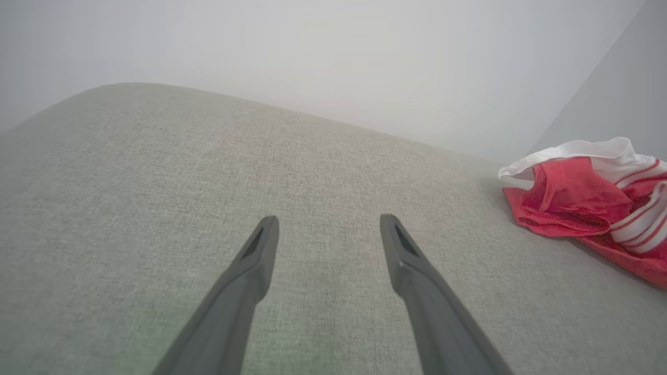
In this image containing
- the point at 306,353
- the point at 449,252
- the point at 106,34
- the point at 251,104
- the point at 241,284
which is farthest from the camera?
the point at 106,34

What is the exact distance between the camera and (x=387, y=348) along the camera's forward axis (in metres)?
0.150

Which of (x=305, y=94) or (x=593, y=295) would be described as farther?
(x=305, y=94)

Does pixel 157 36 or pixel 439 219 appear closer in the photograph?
pixel 439 219

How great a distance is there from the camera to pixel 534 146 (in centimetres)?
69.7

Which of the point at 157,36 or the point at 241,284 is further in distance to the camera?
the point at 157,36

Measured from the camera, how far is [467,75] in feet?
1.789

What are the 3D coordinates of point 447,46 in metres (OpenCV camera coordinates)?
(0.231, -0.307, 0.508)

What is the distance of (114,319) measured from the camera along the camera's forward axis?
4.99 inches

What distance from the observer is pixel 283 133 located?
0.309 metres

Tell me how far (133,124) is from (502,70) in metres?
0.669

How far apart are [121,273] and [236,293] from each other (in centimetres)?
12.1

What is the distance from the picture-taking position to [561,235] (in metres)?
0.263

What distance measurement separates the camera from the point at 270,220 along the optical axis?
10.0 cm

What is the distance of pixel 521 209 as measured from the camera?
10.58 inches

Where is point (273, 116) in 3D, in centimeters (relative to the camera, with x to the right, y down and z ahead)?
(-8.0, -11.1, 34.4)

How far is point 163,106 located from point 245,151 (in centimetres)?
13.9

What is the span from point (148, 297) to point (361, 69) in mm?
533

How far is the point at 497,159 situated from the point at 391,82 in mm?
375

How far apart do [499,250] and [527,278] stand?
1.21 inches

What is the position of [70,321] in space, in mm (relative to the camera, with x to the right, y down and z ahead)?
(-132, 62, 121)

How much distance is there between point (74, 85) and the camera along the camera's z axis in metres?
0.521

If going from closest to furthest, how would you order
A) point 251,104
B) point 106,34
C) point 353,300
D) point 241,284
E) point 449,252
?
point 241,284 < point 353,300 < point 449,252 < point 251,104 < point 106,34
